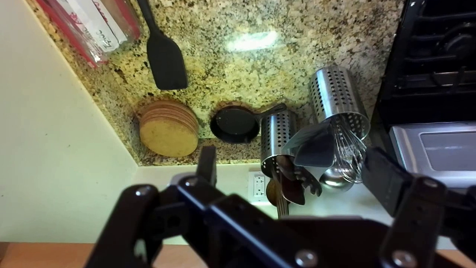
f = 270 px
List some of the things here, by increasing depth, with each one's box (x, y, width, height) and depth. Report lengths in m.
1. clear plastic bag: [36, 0, 105, 67]; 0.606 m
2. perforated metal utensil holder: [309, 66, 61, 73]; 0.653 m
3. metal whisk: [331, 116, 35, 67]; 0.654 m
4. metal ladle: [319, 164, 35, 28]; 0.660 m
5. black gas stove: [370, 0, 106, 151]; 0.710 m
6. black spatula: [138, 0, 50, 90]; 0.732 m
7. perforated metal utensil holder: [261, 110, 36, 68]; 0.782 m
8. white electrical outlet: [248, 171, 22, 34]; 0.821 m
9. round wooden coaster: [140, 117, 58, 40]; 0.852 m
10. small black frying pan: [210, 103, 77, 40]; 0.893 m

